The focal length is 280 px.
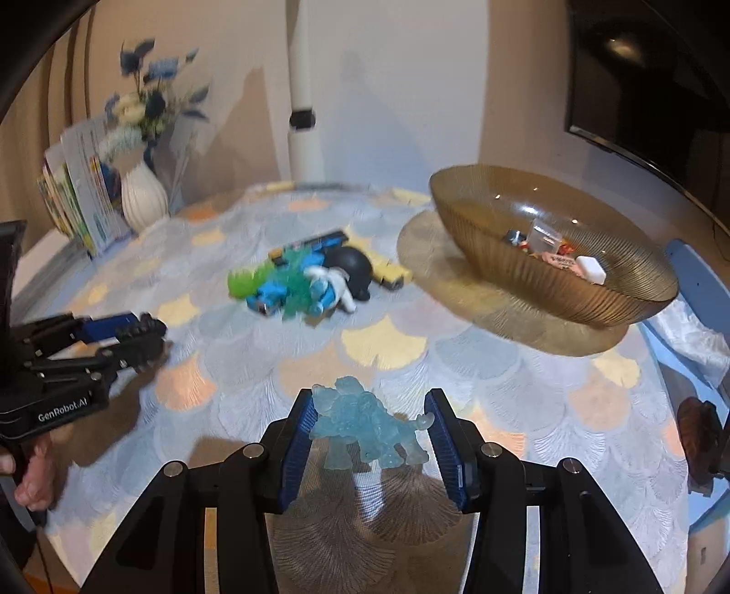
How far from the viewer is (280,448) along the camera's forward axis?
7.8 centimetres

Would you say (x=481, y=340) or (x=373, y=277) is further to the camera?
(x=373, y=277)

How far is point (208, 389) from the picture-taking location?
0.527 feet

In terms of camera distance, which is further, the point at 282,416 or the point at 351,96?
the point at 351,96

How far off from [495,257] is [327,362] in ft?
0.415

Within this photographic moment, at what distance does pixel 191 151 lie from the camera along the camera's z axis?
411 millimetres

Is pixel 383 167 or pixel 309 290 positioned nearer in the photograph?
pixel 309 290

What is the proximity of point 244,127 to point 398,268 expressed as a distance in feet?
1.339

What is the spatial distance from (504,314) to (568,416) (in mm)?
95

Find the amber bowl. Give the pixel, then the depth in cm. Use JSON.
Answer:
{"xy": [570, 301], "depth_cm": 14.3}

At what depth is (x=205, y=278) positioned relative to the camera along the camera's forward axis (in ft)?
0.833

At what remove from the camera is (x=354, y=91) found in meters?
0.317

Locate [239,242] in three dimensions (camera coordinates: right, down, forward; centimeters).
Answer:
(-15.0, -9.2, 29.7)

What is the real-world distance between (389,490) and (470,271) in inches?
7.84

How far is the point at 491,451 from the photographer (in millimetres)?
73

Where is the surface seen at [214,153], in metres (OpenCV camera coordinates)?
(-0.296, -0.323, 0.414)

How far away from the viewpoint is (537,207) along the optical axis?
290 millimetres

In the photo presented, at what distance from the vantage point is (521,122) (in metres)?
0.296

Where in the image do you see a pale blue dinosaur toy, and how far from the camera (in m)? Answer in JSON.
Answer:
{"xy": [365, 422], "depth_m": 0.110}
